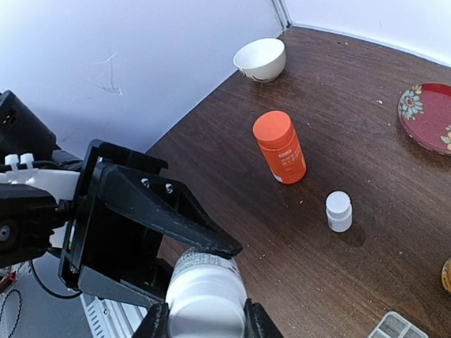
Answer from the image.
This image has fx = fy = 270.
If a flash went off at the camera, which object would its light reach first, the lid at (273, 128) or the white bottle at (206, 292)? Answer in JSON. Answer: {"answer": "the white bottle"}
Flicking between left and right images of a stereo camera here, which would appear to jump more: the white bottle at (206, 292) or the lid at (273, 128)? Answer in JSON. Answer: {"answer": "the white bottle"}
